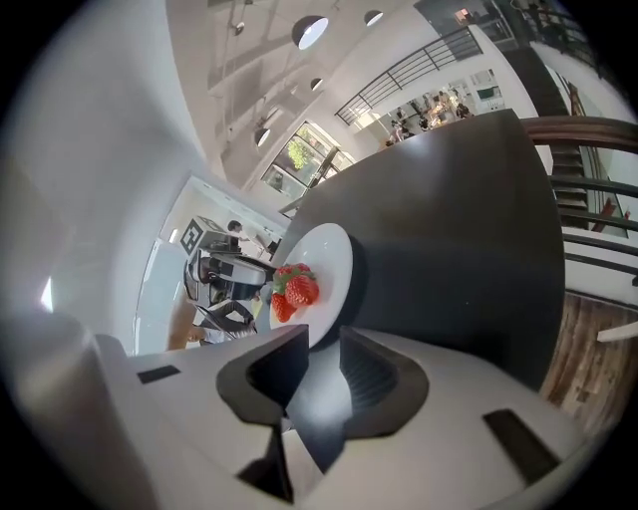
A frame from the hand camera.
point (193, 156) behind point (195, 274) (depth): 3.6ft.
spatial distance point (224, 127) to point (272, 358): 15.0ft.
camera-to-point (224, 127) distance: 8.5ft.
